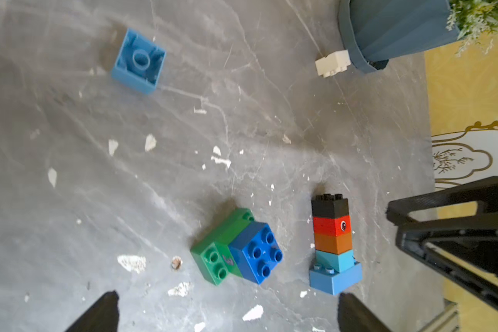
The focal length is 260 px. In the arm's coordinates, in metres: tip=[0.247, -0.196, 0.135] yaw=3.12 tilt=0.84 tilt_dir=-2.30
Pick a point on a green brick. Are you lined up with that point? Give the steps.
Green brick: pixel (238, 219)
Going straight down, the gripper lands at: (127, 252)
Offset right in the picture ≈ 0.094 m
Offset up in the picture ≈ 0.019 m
Picture right, in the arm's axes = (cos(yaw), sin(yaw)) = (cos(3.12), sin(3.12)) = (-1.000, 0.022)
Picture up, in the arm's axes = (-sin(yaw), cos(yaw)) = (-0.022, -1.000)
Move = offset right × picture right + offset up × picture up = 0.094 × (-1.000, 0.022) + 0.019 × (-0.022, -1.000) = (-0.094, -0.017) m
Target = tip + move = (0.247, -0.196) + (-0.094, -0.017) = (0.153, -0.213) m
Distance to move = √((-0.094)² + (-0.017)²) = 0.096 m
Lined up (within 0.02 m)? 0.096 ≥ 0.02, so no
